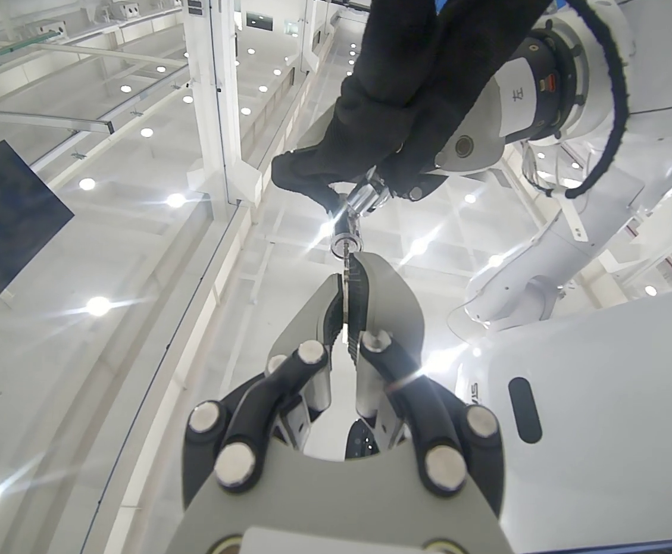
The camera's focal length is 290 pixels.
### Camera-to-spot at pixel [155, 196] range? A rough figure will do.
4.2 m

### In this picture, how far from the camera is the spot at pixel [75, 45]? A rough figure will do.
4.0 m

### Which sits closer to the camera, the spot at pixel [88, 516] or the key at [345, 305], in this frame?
the key at [345, 305]

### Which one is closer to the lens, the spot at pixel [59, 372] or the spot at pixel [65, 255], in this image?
the spot at pixel [59, 372]

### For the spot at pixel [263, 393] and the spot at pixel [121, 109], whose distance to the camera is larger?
the spot at pixel [121, 109]

